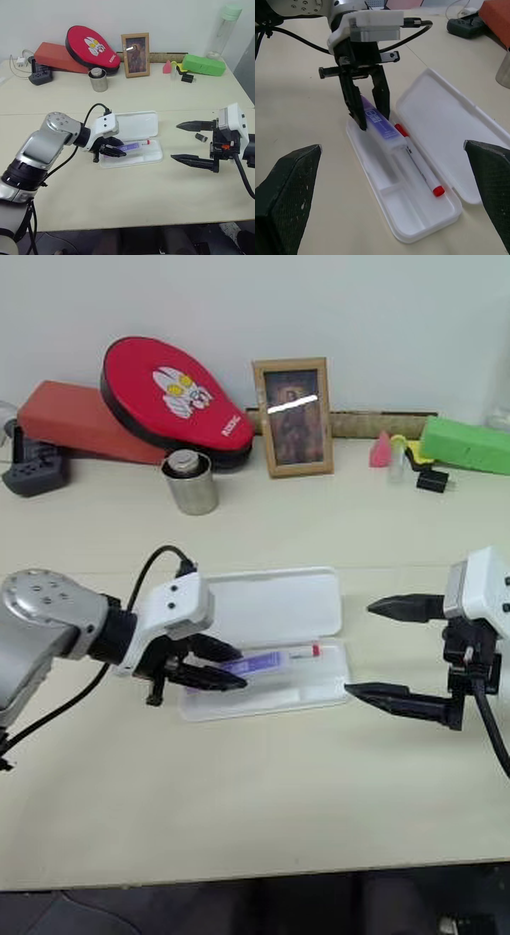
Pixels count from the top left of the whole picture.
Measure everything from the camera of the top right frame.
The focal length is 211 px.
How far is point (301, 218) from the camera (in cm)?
7.6
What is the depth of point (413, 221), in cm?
24.6
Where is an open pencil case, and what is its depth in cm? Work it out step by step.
Location: (460, 129)
Edges: (372, 190), (486, 115)
Size in pixels = sqrt((486 - 372)^2 + (190 - 115)^2) = 136 px
Real size: about 17.2 cm
Distance from the camera = focal length * real size / size in pixels = 211 * 17.2 / 136 = 26.7 cm
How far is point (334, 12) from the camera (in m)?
0.254
